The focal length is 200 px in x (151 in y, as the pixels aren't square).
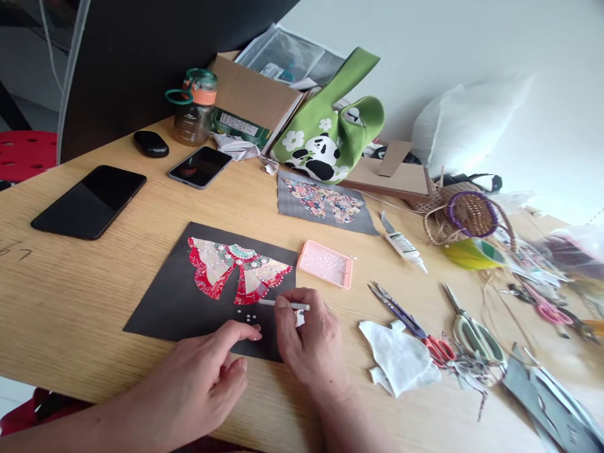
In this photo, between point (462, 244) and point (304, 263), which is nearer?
point (304, 263)

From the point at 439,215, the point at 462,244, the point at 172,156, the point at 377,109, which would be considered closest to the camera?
the point at 172,156

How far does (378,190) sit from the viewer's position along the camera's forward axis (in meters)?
0.59

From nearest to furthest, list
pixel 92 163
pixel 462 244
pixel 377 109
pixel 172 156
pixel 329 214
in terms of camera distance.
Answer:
pixel 92 163 < pixel 172 156 < pixel 329 214 < pixel 377 109 < pixel 462 244

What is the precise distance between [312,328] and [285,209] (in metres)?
0.29

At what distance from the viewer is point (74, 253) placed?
0.17 meters

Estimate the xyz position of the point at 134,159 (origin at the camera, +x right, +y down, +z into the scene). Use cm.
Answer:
(-29.5, -16.3, 28.3)

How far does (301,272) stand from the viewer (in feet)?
1.14

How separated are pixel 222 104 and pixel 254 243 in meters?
0.38

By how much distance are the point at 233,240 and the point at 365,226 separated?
1.130 ft

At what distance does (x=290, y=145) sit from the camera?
18.74 inches

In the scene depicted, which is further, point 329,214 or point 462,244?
point 462,244

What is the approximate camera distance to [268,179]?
46.5cm

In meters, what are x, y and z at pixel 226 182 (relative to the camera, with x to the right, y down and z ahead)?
(-0.151, -0.123, 0.385)

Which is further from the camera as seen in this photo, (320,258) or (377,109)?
(377,109)

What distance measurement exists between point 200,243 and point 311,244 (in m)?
0.21

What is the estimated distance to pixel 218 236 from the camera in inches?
11.68

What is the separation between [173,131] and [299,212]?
0.37 m

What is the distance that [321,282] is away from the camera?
0.36 m

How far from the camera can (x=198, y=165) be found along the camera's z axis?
0.50 m

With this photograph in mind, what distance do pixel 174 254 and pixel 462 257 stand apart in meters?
0.69

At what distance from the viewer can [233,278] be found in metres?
0.27

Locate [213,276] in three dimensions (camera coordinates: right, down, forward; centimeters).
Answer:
(-12.1, 9.5, 25.6)
